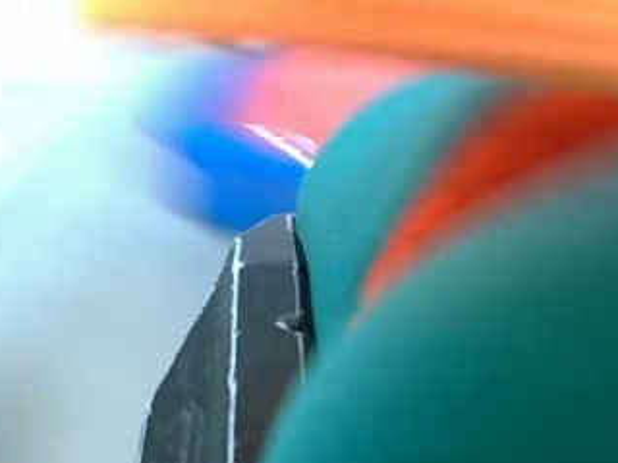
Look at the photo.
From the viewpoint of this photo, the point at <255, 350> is 0.065 metres away.
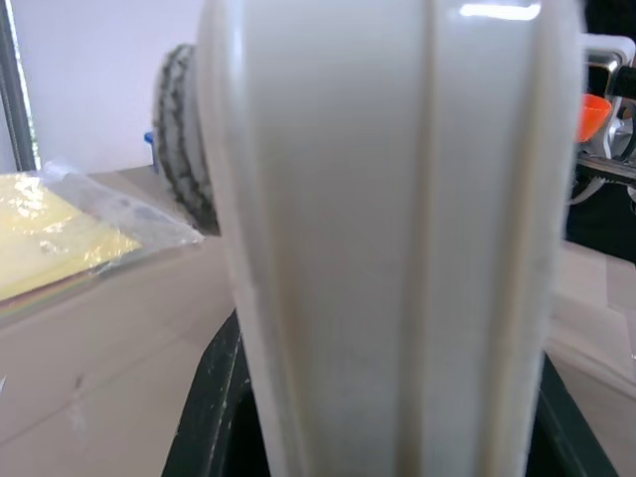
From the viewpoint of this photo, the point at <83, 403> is 0.284 metres away.
